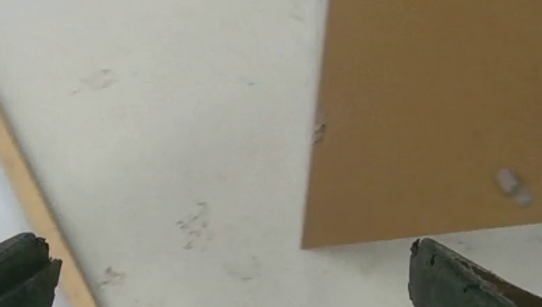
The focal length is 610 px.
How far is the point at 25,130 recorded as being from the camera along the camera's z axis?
1.480 ft

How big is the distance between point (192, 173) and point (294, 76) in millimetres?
120

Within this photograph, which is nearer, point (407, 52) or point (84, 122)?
point (407, 52)

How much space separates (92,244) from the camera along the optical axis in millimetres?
418

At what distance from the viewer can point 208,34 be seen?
507 mm

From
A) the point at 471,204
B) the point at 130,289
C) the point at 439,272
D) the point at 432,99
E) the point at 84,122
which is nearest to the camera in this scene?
the point at 439,272

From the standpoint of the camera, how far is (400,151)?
375 millimetres

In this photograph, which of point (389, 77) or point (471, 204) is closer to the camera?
point (471, 204)

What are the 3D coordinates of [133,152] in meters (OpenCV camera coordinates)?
(-0.104, 0.000, 0.453)

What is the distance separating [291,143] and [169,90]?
105mm

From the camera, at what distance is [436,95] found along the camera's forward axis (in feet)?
1.189

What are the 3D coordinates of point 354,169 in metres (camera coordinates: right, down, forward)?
(0.056, 0.011, 0.411)

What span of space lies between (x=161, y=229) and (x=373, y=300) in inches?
6.23

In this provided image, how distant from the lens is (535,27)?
0.311 metres

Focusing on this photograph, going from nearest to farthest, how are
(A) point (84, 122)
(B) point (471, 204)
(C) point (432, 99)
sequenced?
(B) point (471, 204)
(C) point (432, 99)
(A) point (84, 122)

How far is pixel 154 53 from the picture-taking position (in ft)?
1.619

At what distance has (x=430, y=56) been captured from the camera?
1.235 ft

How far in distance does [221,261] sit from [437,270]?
310 millimetres

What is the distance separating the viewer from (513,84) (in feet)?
1.030

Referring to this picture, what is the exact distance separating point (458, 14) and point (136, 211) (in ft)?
0.826

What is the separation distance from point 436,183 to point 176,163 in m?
0.199

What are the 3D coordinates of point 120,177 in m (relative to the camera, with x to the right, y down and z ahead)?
(-0.111, 0.018, 0.443)

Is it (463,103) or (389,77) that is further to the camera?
(389,77)
